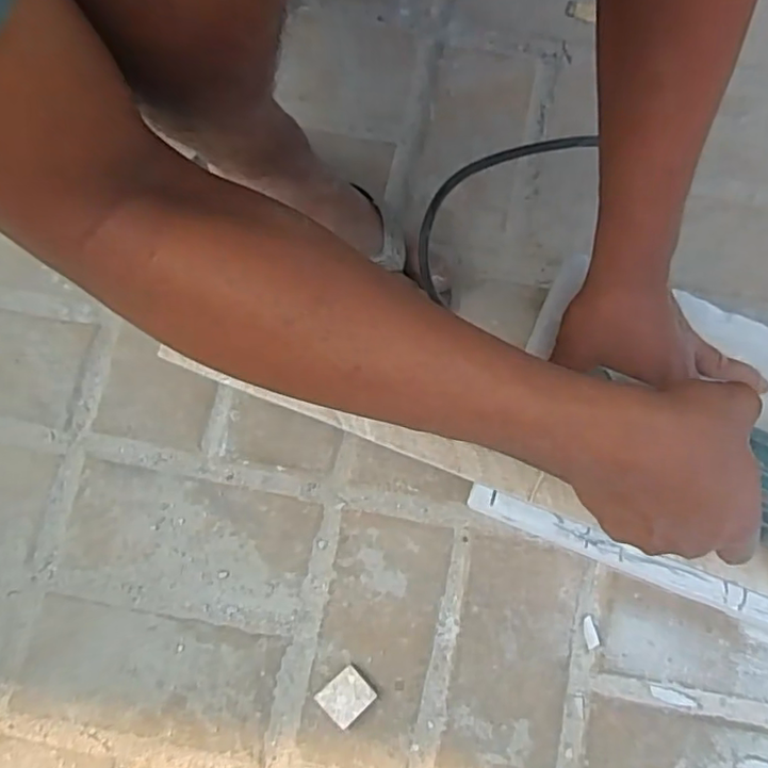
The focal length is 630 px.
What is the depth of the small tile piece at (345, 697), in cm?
46.8
